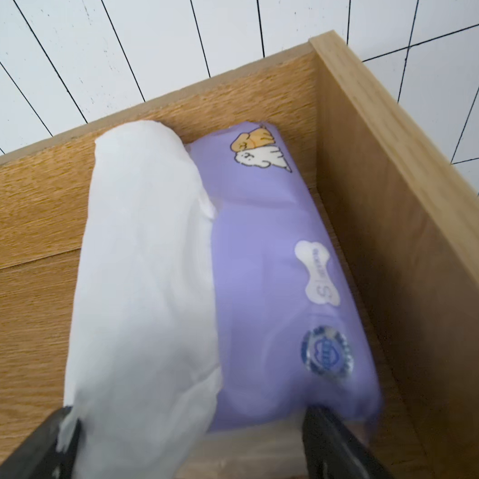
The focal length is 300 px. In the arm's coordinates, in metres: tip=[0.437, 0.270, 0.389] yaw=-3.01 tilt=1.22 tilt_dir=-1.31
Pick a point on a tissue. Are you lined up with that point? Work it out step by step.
Tissue: at (144, 284)
Going straight down, the gripper lands at: (196, 424)
Error right in the picture ≈ -0.008 m
Error up in the picture ≈ 0.031 m
Picture right, in the arm's axes = (cos(yaw), sin(yaw)) = (cos(-3.01), sin(-3.01)) = (-0.991, -0.131)
Picture up, in the arm's axes = (-sin(yaw), cos(yaw)) = (0.131, -0.991)
Move = error right × picture right + error up × picture up = -0.008 × (-0.991, -0.131) + 0.031 × (0.131, -0.991) = (0.012, -0.030) m
Target = tip + move = (0.437, 0.270) + (0.012, -0.030) = (0.449, 0.240) m
Distance to move = √(0.012² + (-0.030)²) = 0.032 m
Lined up (within 0.02 m)? 0.032 ≥ 0.02, so no
